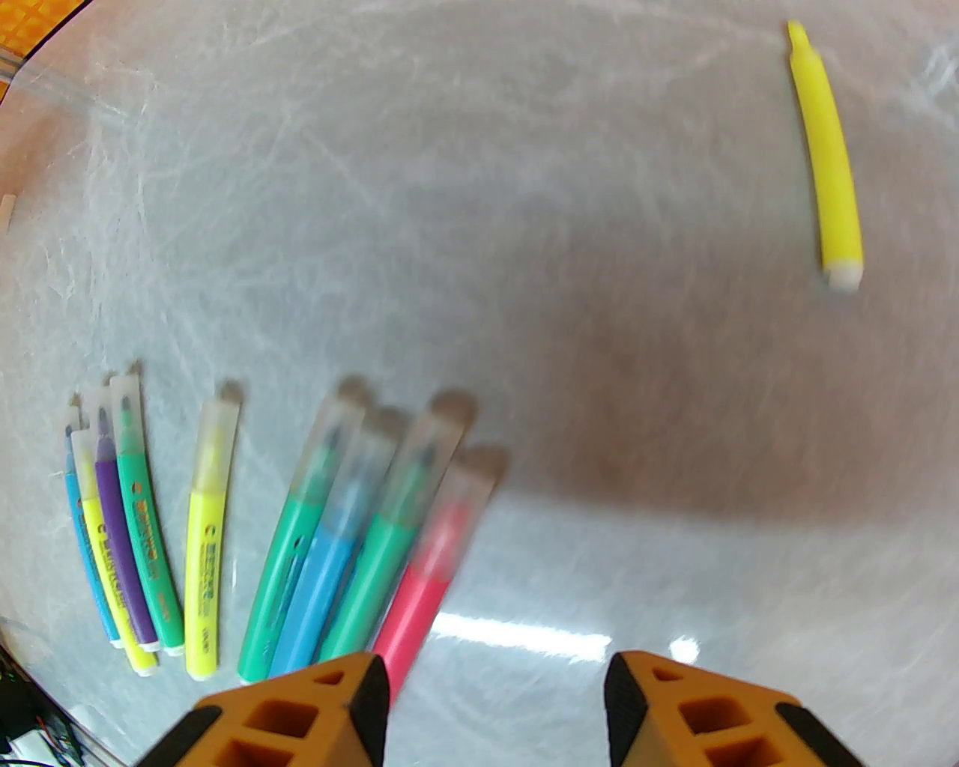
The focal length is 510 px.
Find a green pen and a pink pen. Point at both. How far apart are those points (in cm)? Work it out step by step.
Green pen: pixel (124, 387), depth ≈ 18.4 cm
Pink pen: pixel (458, 507), depth ≈ 16.2 cm
Gap in the image plane ≈ 16.2 cm
Depth gap = 18.4 − 16.2 = 2.2 cm
Straight-line distance = √(gap in the image plane² + depth gap²) = √(16.2² + 2.2²) = 16.3 cm
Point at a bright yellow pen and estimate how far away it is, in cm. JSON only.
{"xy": [85, 443], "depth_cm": 18.9}
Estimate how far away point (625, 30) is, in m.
0.145
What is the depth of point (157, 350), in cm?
18.7
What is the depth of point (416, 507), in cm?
16.0
